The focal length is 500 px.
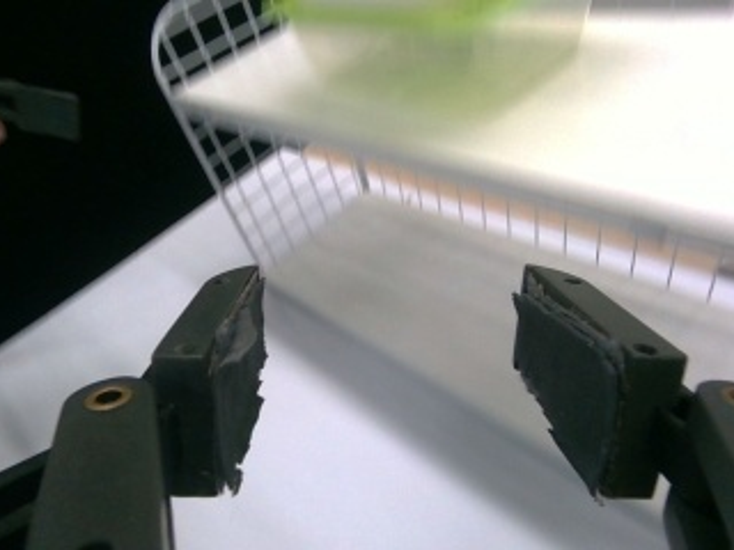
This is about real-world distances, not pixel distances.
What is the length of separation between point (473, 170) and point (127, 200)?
3.645 ft

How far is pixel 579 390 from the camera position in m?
0.08

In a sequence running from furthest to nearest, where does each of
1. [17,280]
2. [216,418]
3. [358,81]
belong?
[17,280], [358,81], [216,418]

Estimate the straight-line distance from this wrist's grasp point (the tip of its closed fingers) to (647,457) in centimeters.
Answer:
5.7

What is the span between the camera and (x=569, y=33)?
243 mm

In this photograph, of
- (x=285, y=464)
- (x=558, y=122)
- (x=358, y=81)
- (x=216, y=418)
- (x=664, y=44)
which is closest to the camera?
(x=216, y=418)

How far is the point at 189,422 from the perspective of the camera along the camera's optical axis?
0.07 metres

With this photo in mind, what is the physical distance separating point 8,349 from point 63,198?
0.62m

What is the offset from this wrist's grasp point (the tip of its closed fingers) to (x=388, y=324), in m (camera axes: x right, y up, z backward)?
(0.013, -0.033, -0.289)

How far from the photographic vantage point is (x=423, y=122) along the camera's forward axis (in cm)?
23.2

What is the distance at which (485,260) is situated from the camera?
0.42m

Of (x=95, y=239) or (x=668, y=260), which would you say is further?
(x=95, y=239)

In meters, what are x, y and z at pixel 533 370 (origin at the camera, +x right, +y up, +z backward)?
(0.031, -0.018, -0.096)

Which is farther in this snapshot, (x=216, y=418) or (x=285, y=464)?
(x=285, y=464)

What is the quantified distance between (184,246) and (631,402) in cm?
58.0

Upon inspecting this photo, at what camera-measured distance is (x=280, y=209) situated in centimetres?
59.1

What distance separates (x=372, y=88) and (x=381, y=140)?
0.06 metres

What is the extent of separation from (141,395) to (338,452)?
0.992 feet

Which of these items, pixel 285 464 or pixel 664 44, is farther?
pixel 285 464

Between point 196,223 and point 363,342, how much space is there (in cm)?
32.7

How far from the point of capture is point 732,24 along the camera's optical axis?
0.764 feet

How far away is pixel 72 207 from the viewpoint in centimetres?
105.5

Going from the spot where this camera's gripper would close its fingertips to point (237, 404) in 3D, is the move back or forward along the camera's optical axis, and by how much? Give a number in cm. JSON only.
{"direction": "back", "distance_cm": 3.2}

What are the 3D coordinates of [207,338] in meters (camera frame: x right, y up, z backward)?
(-0.024, -0.009, -0.073)

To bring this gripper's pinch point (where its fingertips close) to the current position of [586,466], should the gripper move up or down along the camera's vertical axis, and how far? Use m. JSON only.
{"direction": "down", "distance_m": 0.024}

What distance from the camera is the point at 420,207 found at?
498 mm

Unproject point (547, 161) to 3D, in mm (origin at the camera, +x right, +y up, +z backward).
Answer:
(66, 42, -187)
